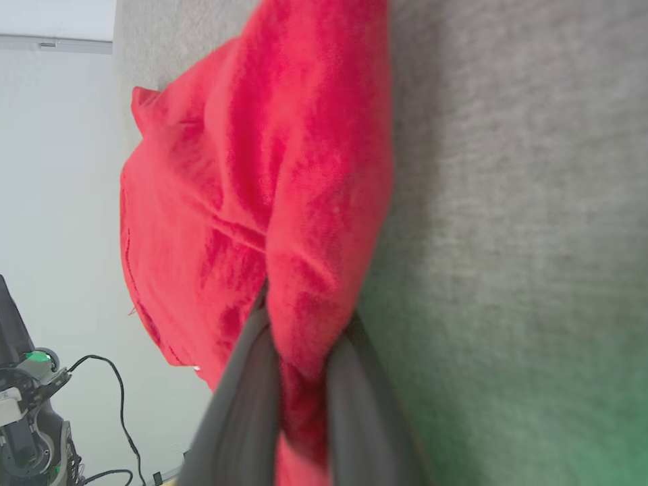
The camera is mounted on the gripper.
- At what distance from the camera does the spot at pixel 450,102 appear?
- About 6.6 centimeters from the camera.
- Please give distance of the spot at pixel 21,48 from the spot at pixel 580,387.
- Roughly 112.1 centimeters in a straight line.
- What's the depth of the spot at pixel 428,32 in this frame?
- Somewhere near 6.6 centimeters.
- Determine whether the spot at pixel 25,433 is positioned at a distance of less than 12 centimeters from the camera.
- no
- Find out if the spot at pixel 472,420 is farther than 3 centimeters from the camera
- yes
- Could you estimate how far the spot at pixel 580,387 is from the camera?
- Approximately 6.1 centimeters.
